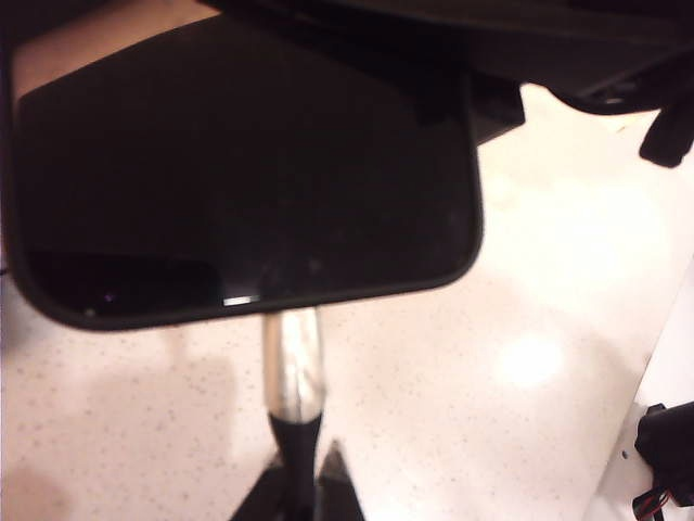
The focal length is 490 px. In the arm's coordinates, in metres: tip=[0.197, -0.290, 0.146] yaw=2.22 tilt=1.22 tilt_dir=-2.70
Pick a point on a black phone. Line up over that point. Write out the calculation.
Black phone: at (251, 163)
Going straight down, the gripper lands at: (203, 519)
Gap right in the picture ~ -0.030 m (measured in the arm's xy plane; from this camera angle, the point appears right of the landing spot)
Gap up in the picture ~ 0.032 m
Picture right, in the arm's axes = (cos(yaw), sin(yaw)) = (cos(2.22), sin(2.22)) = (-0.605, 0.797)
Picture up, in the arm's axes = (-sin(yaw), cos(yaw)) = (-0.797, -0.605)
Move = gap right * picture right + gap up * picture up = -0.030 * (-0.605, 0.797) + 0.032 * (-0.797, -0.605) = (-0.007, -0.043) m
Target = tip + move = (0.197, -0.290) + (-0.007, -0.043) = (0.190, -0.333) m
Length of the move = sqrt((-0.007)**2 + (-0.043)**2) = 0.044 m
Already lined up (within 0.02 m)? 0.044 >= 0.02, so no
